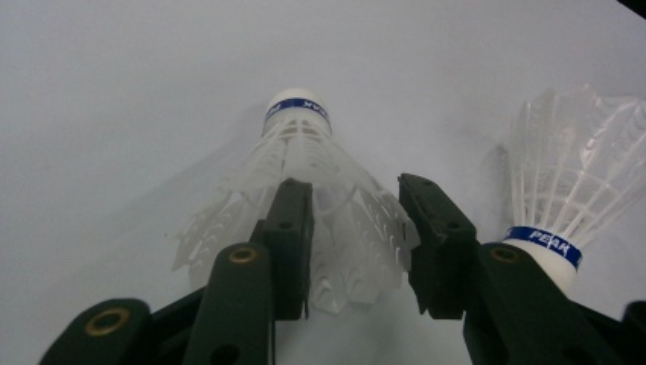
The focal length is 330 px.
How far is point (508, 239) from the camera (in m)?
0.126
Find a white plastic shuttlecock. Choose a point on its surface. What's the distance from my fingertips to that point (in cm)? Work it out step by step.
Where the fingertips would meet: pixel (353, 201), depth ≈ 11.2 cm
White plastic shuttlecock: pixel (578, 148), depth ≈ 12.3 cm
Forward = object depth − fingertip depth = 12.3 − 11.2 = 1.1 cm
Right of the fingertips ≈ 8.5 cm
Down from the fingertips ≈ -1.9 cm
Straight-line distance = √(forward² + right² + down²) = √(1.1² + 8.5² + (-1.9)²) = 8.8 cm
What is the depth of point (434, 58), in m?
0.196
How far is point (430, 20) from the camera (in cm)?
21.5
